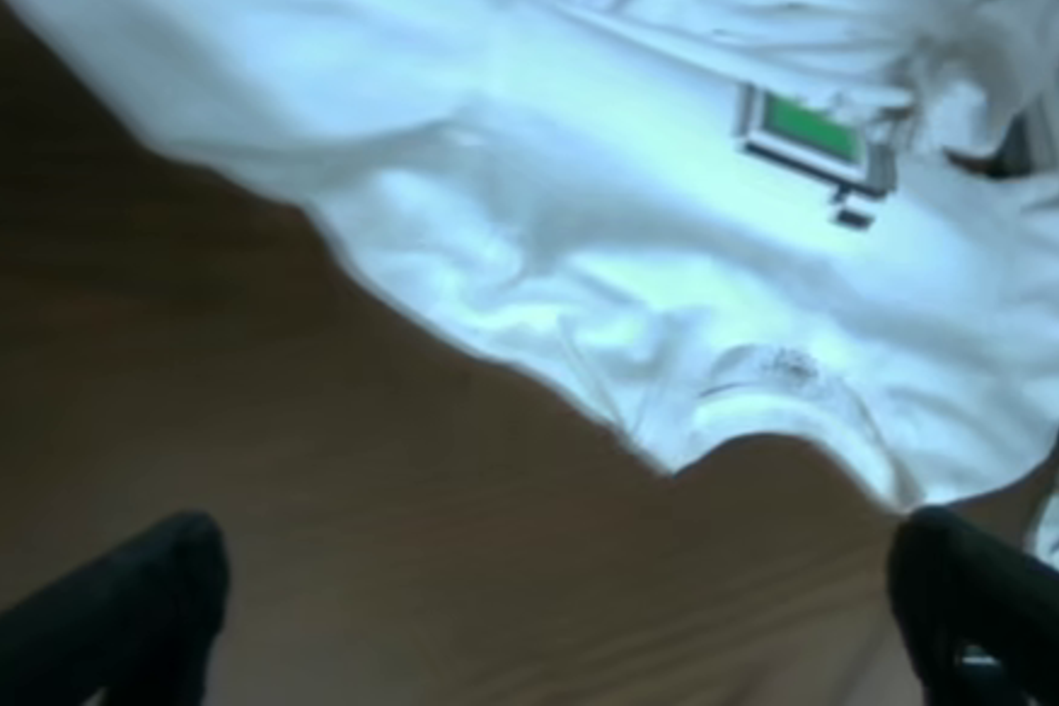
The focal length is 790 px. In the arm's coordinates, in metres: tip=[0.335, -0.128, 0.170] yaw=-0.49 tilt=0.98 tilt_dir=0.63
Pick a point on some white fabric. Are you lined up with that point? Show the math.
White fabric: at (463, 80)
Going straight down, the gripper lands at: (228, 572)
Error right in the image ≈ 0.063 m
Error up in the image ≈ 0.199 m
Image right, in the arm's axes = (cos(yaw), sin(yaw)) = (cos(-0.49), sin(-0.49)) = (0.882, -0.471)
Image up, in the arm's axes = (-sin(yaw), cos(yaw)) = (0.471, 0.882)
Move = error right × image right + error up × image up = 0.063 × (0.882, -0.471) + 0.199 × (0.471, 0.882) = (0.149, 0.146) m
Target = tip + move = (0.335, -0.128) + (0.149, 0.146) = (0.484, 0.018) m
Length of the move = √(0.149² + 0.146²) = 0.209 m
Lined up (within 0.02 m)? 0.209 ≥ 0.02, so no
